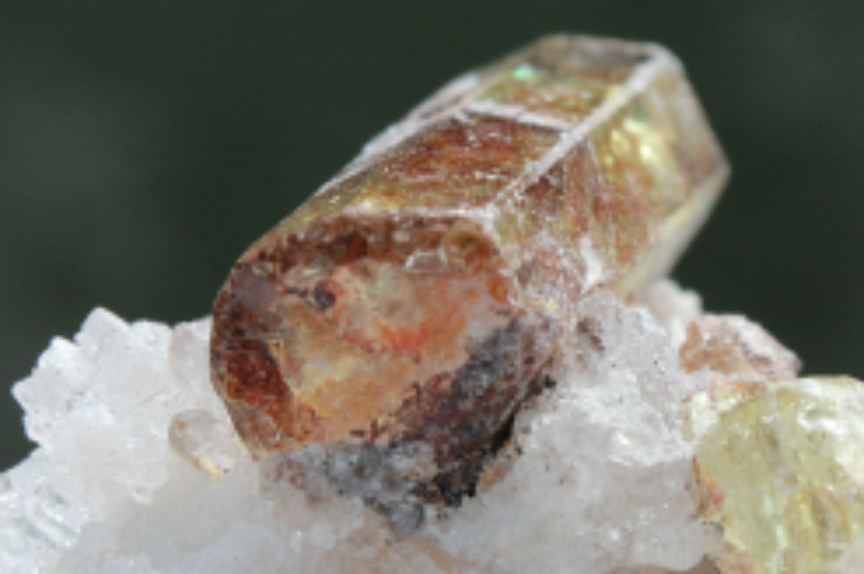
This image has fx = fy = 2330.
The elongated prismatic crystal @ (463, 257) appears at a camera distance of 4.8 cm.
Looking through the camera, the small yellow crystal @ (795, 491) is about 4.8 cm away.
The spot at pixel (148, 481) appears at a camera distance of 5.3 cm.
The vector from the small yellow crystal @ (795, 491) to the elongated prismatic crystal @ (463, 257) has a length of 0.8 cm.
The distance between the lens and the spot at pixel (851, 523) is 4.8 cm.
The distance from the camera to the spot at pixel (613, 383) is 5.1 cm.
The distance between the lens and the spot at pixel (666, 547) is 5.0 cm.
